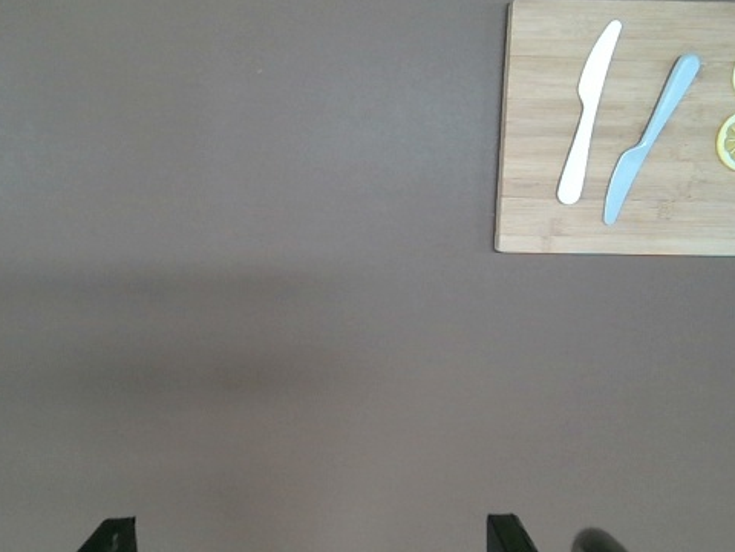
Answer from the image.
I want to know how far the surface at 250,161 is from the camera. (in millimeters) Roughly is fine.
599 millimetres
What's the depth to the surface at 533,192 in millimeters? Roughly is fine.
606 millimetres
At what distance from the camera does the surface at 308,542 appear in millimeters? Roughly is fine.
662 millimetres
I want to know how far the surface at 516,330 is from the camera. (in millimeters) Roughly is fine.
637 millimetres
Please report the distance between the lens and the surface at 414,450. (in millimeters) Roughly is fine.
652 millimetres
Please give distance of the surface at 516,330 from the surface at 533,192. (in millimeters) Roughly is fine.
146 millimetres
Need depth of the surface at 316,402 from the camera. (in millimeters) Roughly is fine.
638 millimetres
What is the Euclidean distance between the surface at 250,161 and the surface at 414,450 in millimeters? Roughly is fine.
355 millimetres
